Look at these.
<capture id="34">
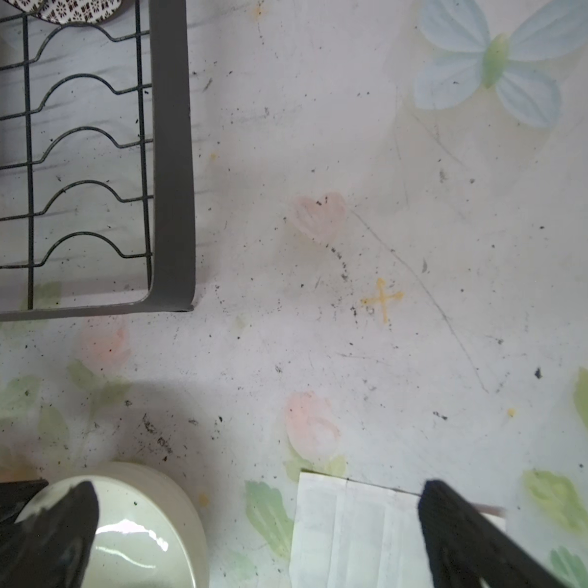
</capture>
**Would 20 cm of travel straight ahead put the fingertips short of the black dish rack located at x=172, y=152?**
No

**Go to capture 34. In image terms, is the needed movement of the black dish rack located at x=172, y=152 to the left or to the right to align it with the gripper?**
right

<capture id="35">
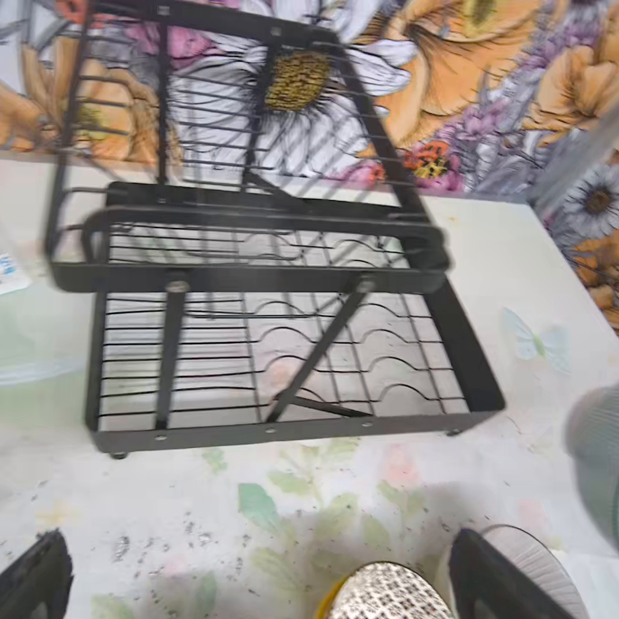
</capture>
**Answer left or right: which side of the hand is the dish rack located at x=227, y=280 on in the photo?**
left

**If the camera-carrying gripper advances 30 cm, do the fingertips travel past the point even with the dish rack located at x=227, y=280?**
Yes

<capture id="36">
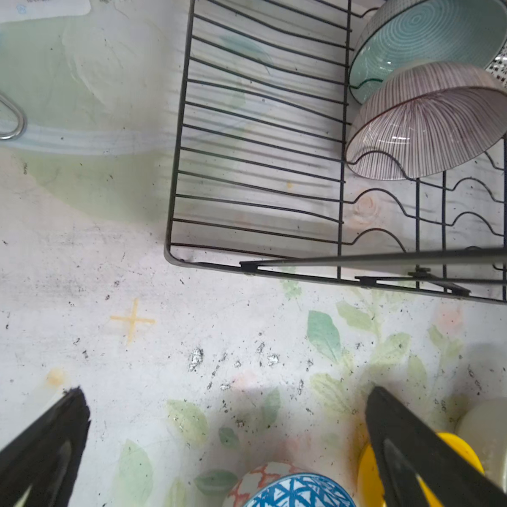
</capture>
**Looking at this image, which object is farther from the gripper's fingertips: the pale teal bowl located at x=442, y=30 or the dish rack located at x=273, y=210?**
pale teal bowl

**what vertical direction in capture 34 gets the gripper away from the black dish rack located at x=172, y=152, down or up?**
down

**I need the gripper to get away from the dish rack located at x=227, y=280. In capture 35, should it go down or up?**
down

